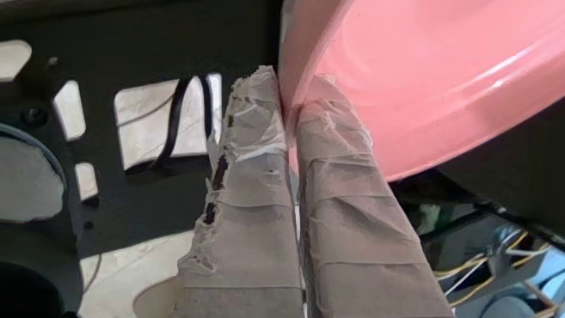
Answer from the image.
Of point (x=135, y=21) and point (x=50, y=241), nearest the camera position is point (x=50, y=241).
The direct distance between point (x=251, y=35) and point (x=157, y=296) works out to 155.6 cm.
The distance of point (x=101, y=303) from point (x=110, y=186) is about 147.5 cm.
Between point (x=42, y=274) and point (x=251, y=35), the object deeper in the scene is point (x=251, y=35).
